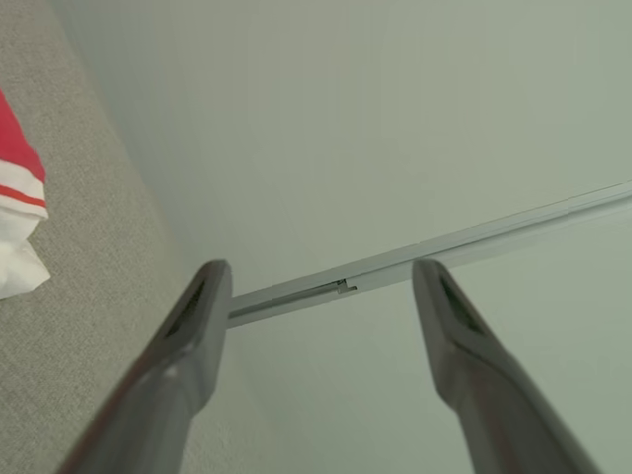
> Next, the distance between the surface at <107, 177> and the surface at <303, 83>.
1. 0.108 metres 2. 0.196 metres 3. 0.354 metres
3
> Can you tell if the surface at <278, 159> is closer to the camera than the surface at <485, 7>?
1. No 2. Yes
1
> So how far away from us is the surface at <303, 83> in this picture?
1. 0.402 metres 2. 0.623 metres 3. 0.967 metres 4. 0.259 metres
2
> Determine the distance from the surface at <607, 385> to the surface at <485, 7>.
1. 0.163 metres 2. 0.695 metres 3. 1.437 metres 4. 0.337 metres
2
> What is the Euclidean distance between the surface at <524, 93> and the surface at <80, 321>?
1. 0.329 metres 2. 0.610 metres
2
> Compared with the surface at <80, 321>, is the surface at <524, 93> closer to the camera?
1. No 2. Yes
1
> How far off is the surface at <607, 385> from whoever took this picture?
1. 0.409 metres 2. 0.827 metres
2
